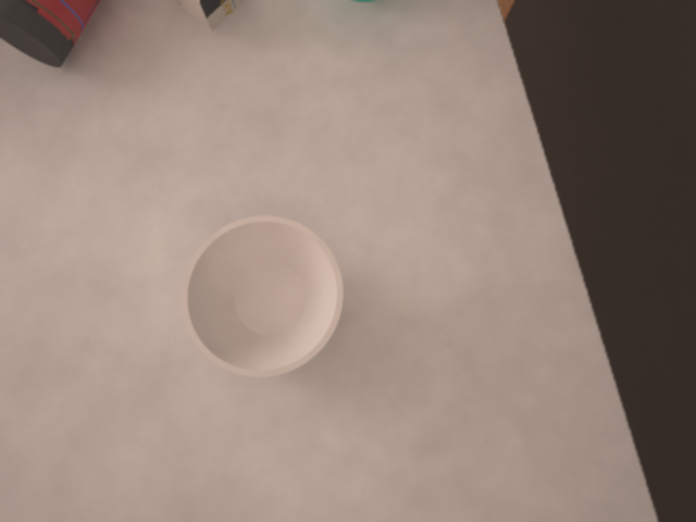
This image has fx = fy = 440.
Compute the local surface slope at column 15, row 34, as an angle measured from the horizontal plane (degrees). 90
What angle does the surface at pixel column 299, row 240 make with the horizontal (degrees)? 60
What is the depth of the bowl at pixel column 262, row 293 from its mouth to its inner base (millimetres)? 30
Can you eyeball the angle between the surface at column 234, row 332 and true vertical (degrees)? 39
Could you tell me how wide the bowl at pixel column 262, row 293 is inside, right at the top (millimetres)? 87
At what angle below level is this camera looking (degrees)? 79
